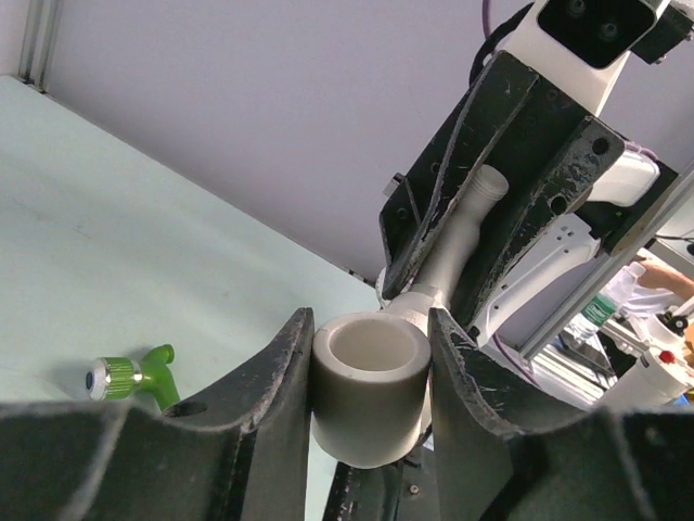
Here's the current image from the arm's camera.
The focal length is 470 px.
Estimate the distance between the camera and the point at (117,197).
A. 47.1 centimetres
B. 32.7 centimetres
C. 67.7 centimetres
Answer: C
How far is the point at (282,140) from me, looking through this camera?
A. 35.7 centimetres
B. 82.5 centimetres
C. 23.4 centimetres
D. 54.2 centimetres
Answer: B
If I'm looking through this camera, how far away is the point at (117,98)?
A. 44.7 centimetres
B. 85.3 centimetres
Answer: B
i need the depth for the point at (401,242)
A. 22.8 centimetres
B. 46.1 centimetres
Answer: A
